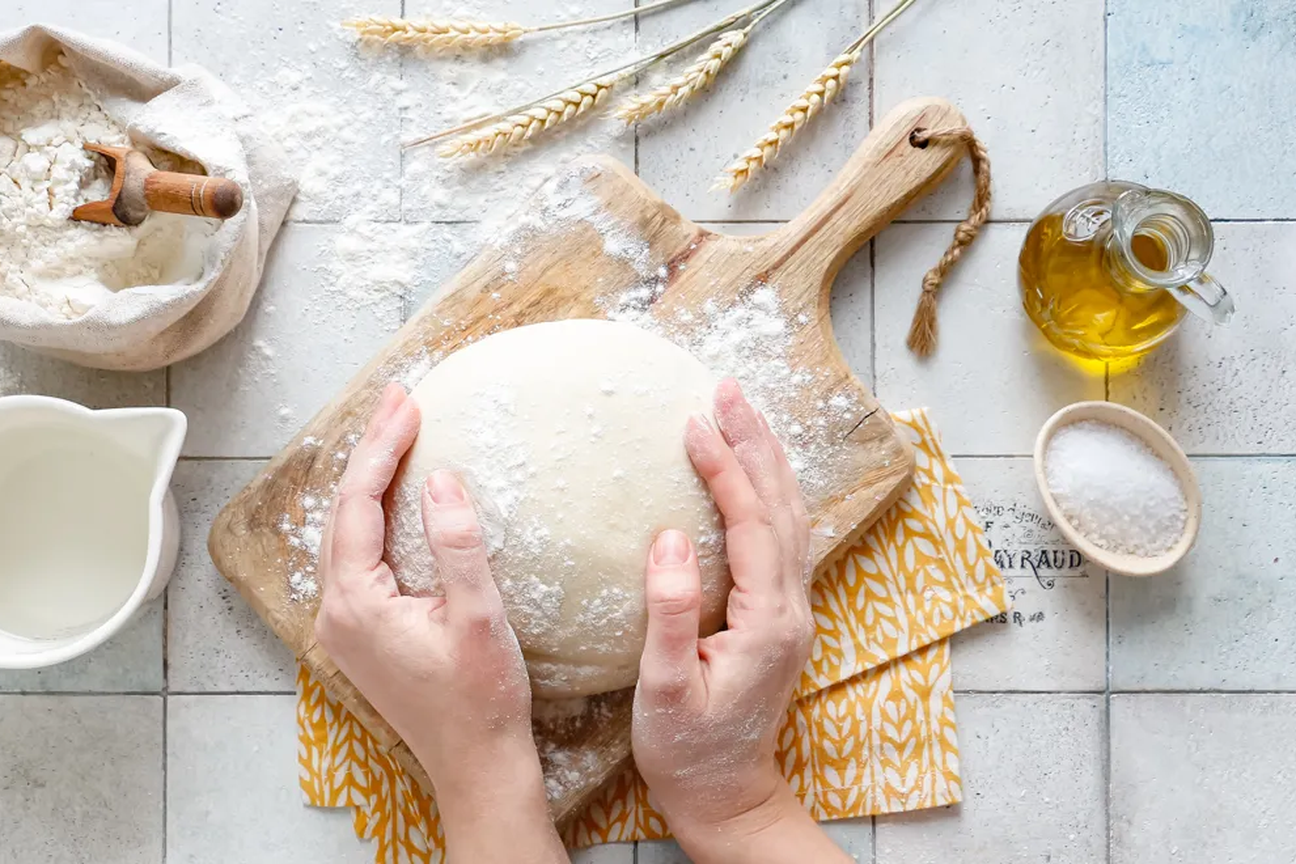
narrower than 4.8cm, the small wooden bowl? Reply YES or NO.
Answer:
NO
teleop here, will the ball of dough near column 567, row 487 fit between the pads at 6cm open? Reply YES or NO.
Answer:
NO
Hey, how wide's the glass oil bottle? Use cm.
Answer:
About 8.1cm
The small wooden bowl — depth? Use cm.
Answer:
About 53.3cm
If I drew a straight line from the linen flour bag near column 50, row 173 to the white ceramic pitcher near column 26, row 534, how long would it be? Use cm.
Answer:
About 15.2cm
